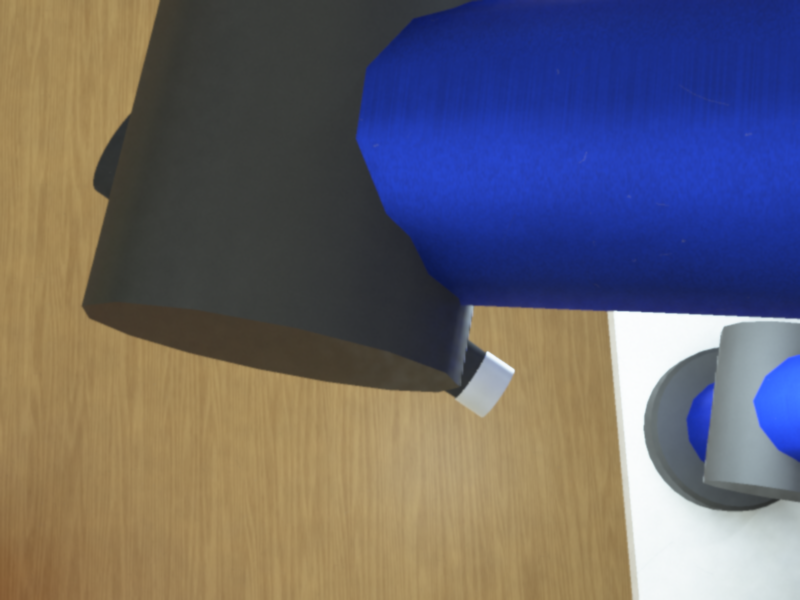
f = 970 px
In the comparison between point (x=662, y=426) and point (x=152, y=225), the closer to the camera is point (x=152, y=225).
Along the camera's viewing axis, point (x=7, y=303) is 162.4 cm out.
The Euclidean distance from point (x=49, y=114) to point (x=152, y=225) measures 159.3 cm.
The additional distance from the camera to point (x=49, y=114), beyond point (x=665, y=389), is 88.8 cm.
